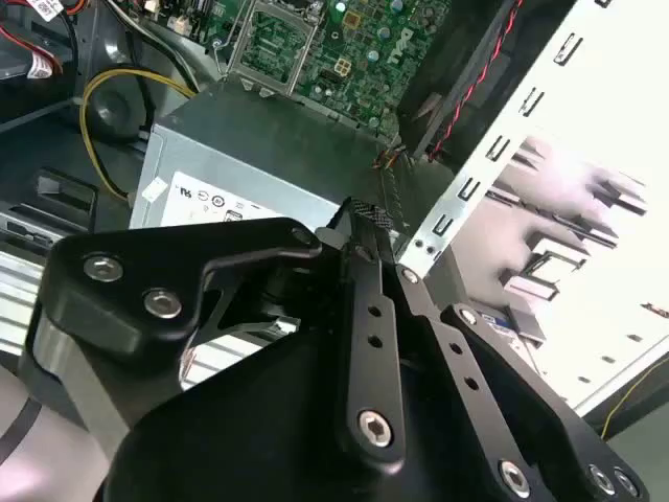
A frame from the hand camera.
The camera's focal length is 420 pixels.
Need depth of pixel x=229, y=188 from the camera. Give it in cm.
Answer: 21
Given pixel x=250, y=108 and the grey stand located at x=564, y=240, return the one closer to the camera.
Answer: pixel x=250, y=108
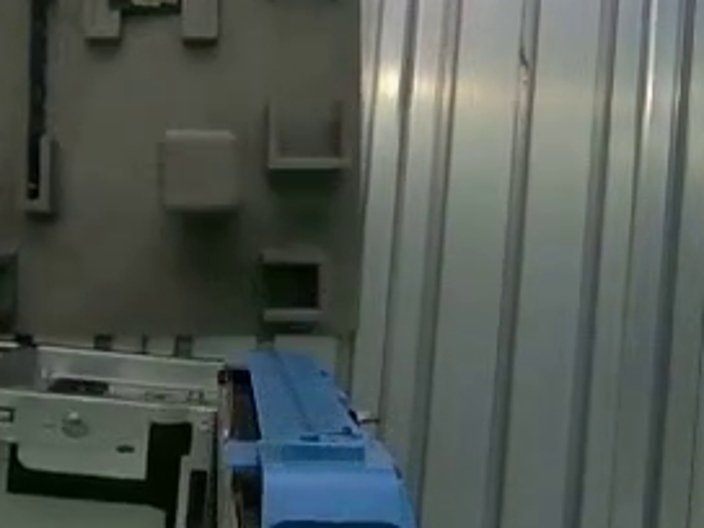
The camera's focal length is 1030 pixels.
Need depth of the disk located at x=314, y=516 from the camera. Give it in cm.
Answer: 13
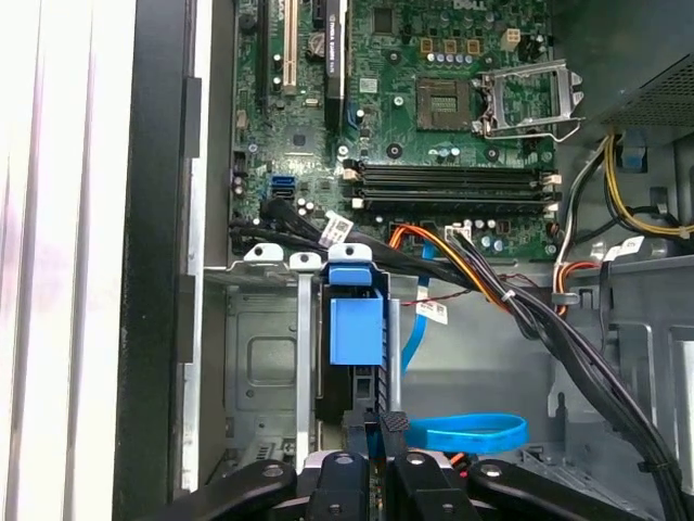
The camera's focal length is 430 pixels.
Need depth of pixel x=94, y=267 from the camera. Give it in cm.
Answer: 32
